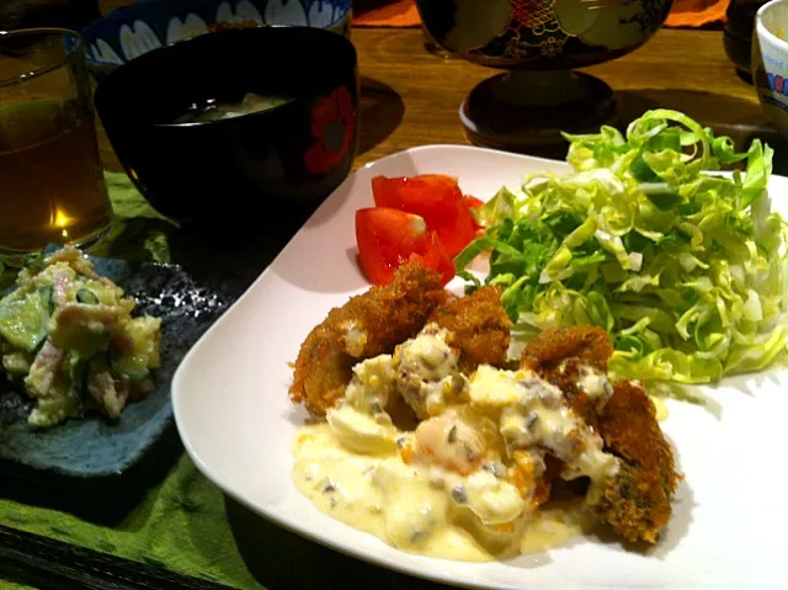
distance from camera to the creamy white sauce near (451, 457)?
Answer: Somewhere near 372 mm.
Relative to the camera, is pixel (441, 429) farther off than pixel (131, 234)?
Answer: no
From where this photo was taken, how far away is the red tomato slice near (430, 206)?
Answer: It's 499 mm away.
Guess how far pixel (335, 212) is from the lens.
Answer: It's 507 mm away.
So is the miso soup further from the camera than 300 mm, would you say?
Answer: yes
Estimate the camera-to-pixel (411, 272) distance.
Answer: Close to 427 mm.
